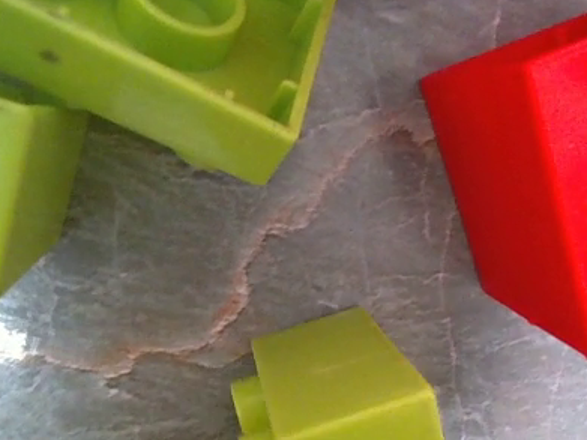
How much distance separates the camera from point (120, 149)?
0.283 ft

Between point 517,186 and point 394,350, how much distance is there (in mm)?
27

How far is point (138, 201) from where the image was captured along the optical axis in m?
0.088

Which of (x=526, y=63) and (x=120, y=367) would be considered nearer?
(x=526, y=63)

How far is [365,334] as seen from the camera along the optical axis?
84mm

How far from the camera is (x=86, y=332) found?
90 millimetres

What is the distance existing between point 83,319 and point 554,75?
2.82 inches

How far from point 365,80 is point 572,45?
1.33 inches

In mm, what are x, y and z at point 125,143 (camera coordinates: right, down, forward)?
(-23, -10, 86)

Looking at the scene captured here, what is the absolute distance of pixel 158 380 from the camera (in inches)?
3.65

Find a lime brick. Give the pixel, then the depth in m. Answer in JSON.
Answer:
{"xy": [340, 406], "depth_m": 0.066}

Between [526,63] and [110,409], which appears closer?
[526,63]

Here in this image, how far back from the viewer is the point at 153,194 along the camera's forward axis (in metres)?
0.088

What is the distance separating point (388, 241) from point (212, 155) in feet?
0.130

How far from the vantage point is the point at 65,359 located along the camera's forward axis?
90mm

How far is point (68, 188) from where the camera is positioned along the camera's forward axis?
82 mm

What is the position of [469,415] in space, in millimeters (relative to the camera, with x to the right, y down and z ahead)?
(32, 36, 103)
